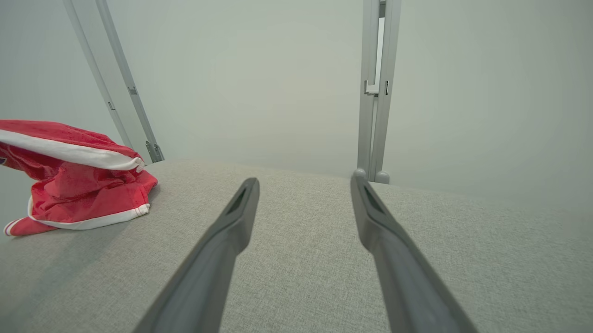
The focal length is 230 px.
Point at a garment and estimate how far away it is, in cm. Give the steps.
Location: (78, 185)
Edge pixels: (75, 127), (82, 229)
Apparent span = √((82 − 75)² + (229 − 127)²) = 102 px
Physical span ≈ 15.7 cm
Distance = focal length × physical span ÷ apparent span = 230 × 15.7 ÷ 102 = 35.4 cm
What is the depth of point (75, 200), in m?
0.351
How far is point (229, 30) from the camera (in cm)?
68.5
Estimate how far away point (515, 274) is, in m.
0.226
